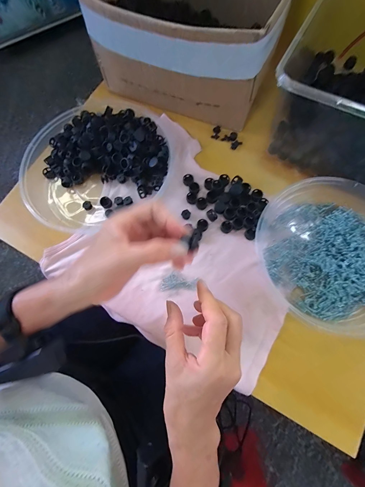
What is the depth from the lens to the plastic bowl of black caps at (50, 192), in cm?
37.3
